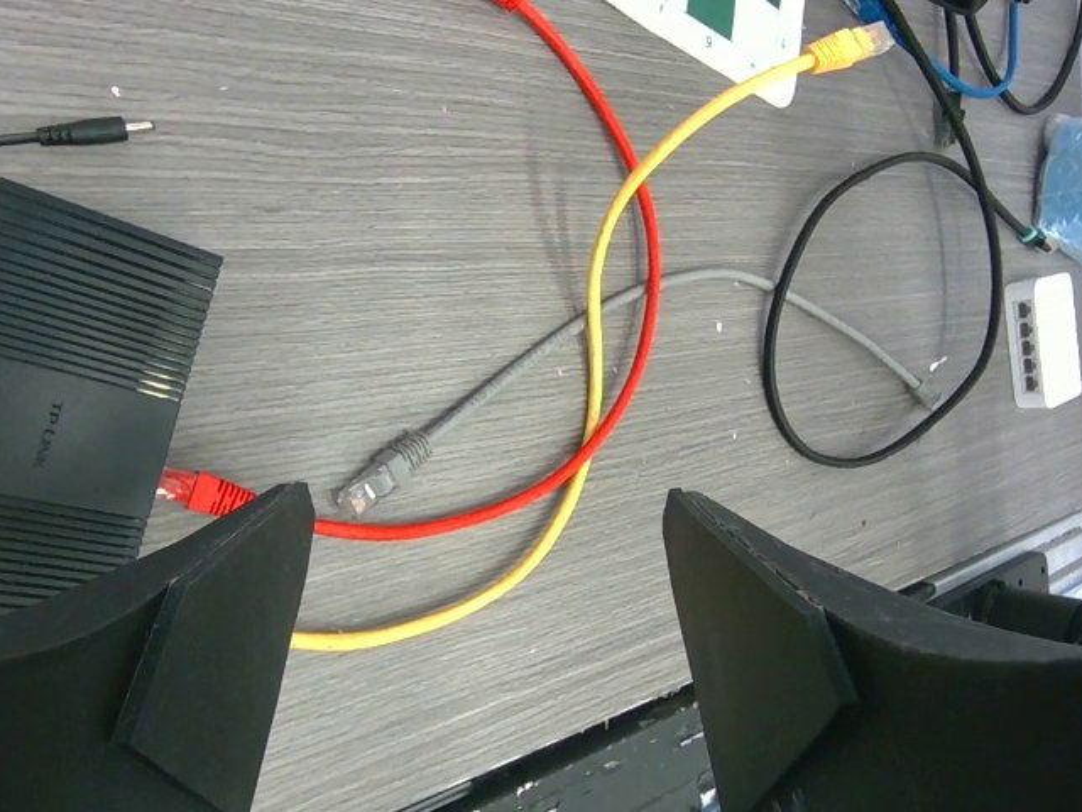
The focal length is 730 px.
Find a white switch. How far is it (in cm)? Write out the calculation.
Location: (1042, 339)
Edge pixels: (1037, 278), (1049, 408)
Span in the image = sqrt((1049 - 1037)^2 + (408 - 278)^2) = 131 px
Physical span: about 10.5 cm
Depth = focal length * physical span / span in the image = 730 * 10.5 / 131 = 58.5 cm
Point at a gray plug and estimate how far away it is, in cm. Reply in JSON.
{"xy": [374, 481], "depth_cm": 28.8}
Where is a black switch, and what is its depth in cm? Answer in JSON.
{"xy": [36, 415], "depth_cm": 21.3}
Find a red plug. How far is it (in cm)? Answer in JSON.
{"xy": [200, 493], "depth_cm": 24.5}
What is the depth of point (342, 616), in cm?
29.1
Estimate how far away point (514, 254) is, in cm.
33.5
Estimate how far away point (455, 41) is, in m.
0.319
